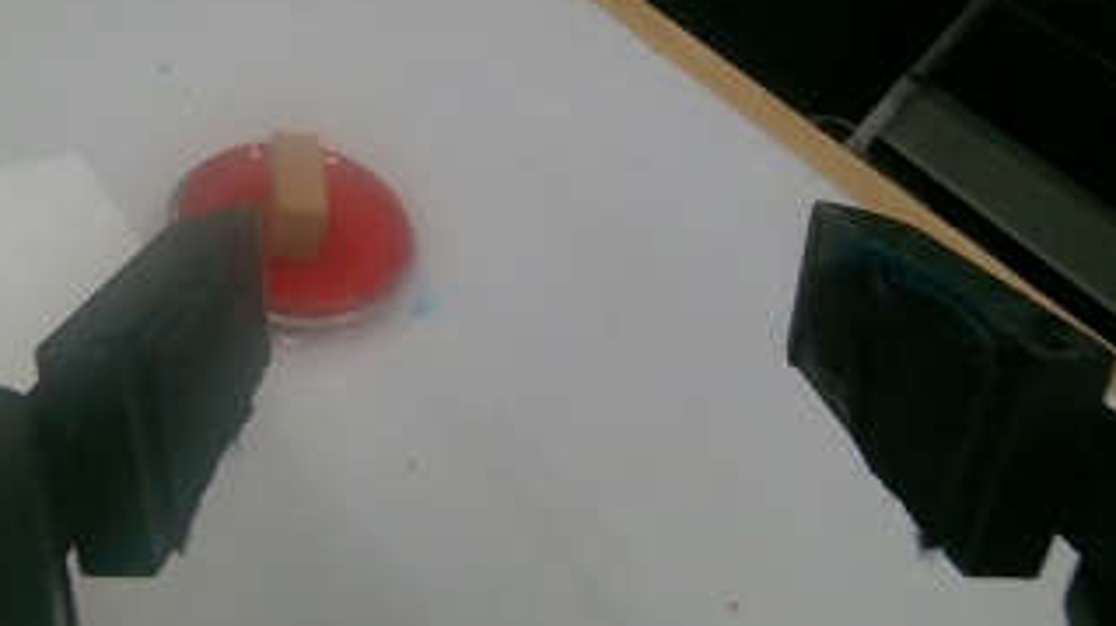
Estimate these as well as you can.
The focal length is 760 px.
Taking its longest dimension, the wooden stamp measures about four centimetres.
